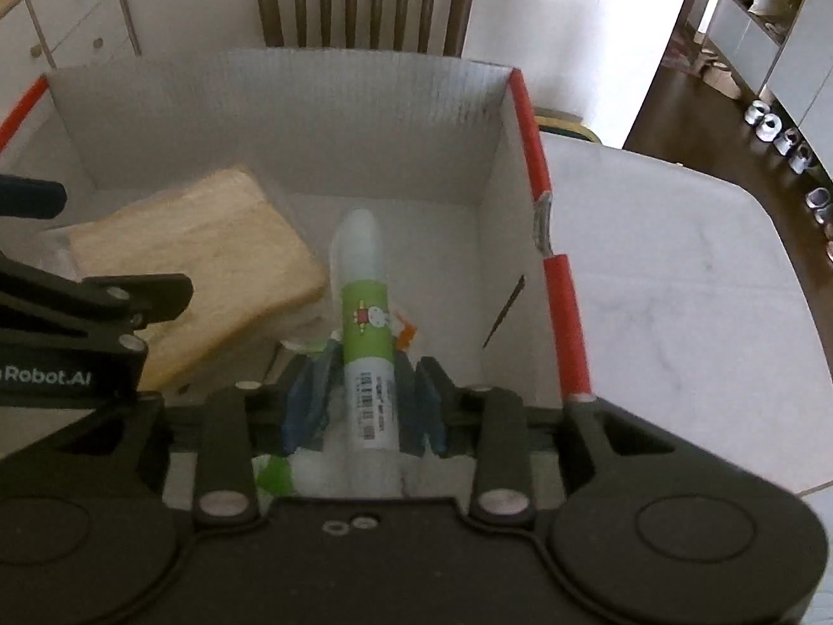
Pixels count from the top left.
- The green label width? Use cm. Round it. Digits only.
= 2
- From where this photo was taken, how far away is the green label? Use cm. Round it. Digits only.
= 18
